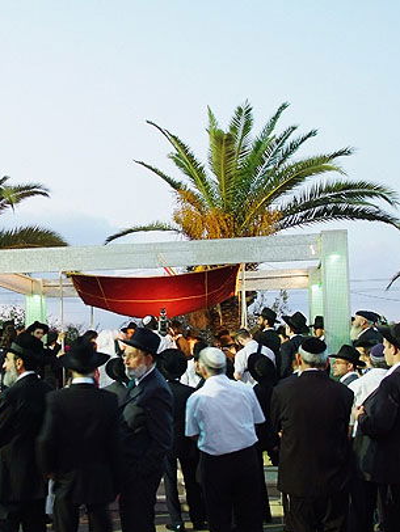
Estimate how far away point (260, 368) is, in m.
7.025
